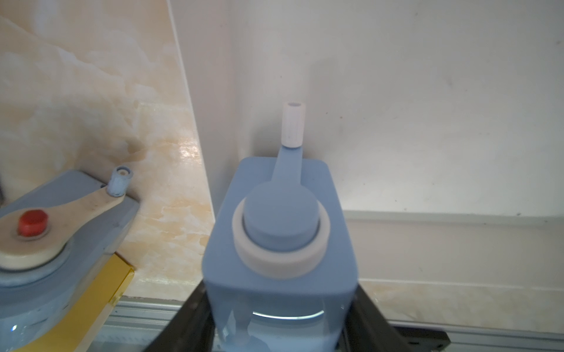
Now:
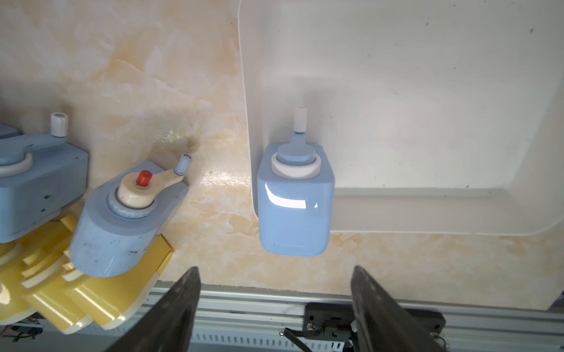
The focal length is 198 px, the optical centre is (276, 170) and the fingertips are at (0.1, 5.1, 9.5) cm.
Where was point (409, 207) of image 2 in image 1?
[438, 241]
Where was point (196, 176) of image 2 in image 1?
[149, 189]
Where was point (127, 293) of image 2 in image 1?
[64, 343]
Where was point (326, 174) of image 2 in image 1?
[338, 252]
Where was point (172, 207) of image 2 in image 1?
[107, 242]
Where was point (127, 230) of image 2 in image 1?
[10, 309]
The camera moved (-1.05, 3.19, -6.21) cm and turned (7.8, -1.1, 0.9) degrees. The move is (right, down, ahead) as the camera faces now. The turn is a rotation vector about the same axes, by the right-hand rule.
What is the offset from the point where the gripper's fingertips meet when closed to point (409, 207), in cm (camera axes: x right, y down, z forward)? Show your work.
Match in image 1: (438, 241)
Lens distortion: small
Corrected for the turn = (438, 241) rotated by (-7.8, 1.1, -0.9) degrees = (456, 272)
Shift in y = 272 - 207 = 65 px
Pixels from centre = 272 - 170 = 102 px
Depth = (focal length * move down - pixels from centre * move ahead) / shift = (198 * 3.19 - 102 * (-6.21)) / 65 = (631.62 - (-633.42)) / 65 = 1265.04 / 65 = 19.5 cm
Right of the camera ~ 13.3 cm
Down from the camera ~ 3.4 cm
From the fingertips = (right, down, depth) - fingertips = (13.3, 3.4, 19.5) - (0.1, 5.1, 9.5) = (13.2, -1.7, 10.0) cm
Between the fingers? no
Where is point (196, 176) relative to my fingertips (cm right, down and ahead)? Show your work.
Match in image 1: (149, 189)
Lens distortion: small
Corrected for the turn = (149, 189) rotated by (-7.8, 1.1, -0.9) degrees = (152, 218)
Shift in x = 152 - 196 = -44 px
Pixels from centre = 152 - 276 = -124 px
Depth = (focal length * move right - pixels from centre * move ahead) / shift = (198 * (-1.05) - (-124) * (-6.21)) / (-44) = (-207.9 - 770.04) / (-44) = -977.94 / (-44) = 22.2 cm
Right of the camera = (x - centre x) * depth / focal length = (196 - 276) * 22.2 / 198 = -9.0 cm
Down from the camera = (y - centre y) * depth / focal length = (176 - 170) * 22.2 / 198 = 0.7 cm
From the fingertips = (right, down, depth) - fingertips = (-9.0, 0.7, 22.2) - (0.1, 5.1, 9.5) = (-9.1, -4.4, 12.7) cm
Between the fingers? no
